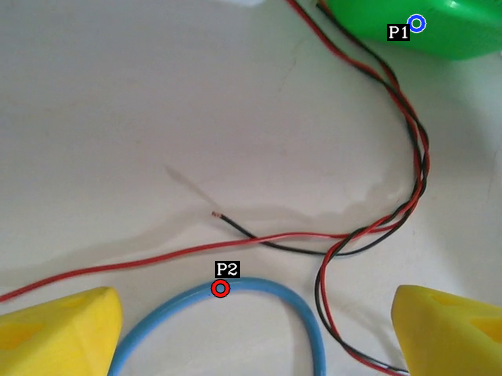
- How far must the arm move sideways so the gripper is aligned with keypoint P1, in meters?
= 0.122 to the right
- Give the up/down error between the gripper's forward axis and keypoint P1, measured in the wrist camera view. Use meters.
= 0.084 up
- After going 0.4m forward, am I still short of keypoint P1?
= no
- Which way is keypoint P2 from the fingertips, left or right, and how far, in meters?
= 0.023 to the left
